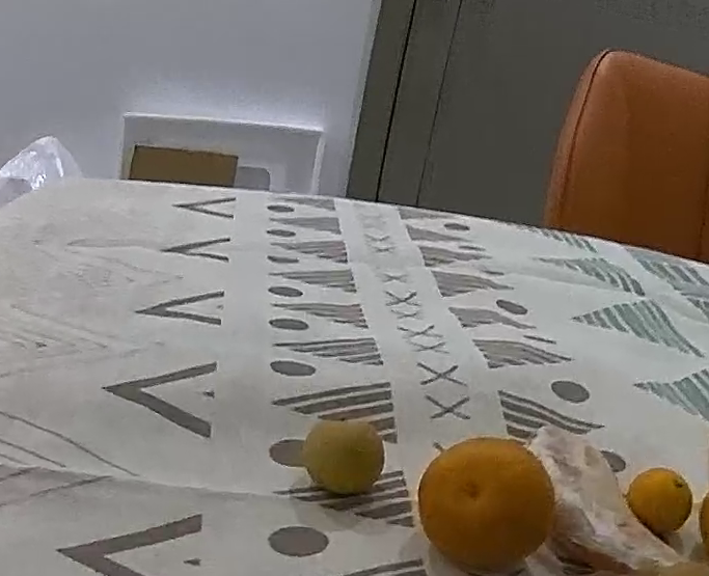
Q1. Is the surface at (385, 80) less than 100 centimetres from the camera?
A1. no

Q2. Is the surface at (303, 436) less than 60 centimetres from the camera?
A2. yes

Q3. Is the surface at (384, 404) less than 10 centimetres from the camera?
A3. no

Q4. Is the surface at (537, 518) less than 50 centimetres from the camera?
A4. yes

Q5. Is the surface at (91, 499) less than 39 centimetres from the camera?
A5. yes

Q6. Is the surface at (400, 557) less than 11 centimetres from the camera?
A6. no

Q7. How much distance separates the camera from the surface at (358, 389)? No need to be exact. Say it as you would aloud.
A7. thirty-one centimetres

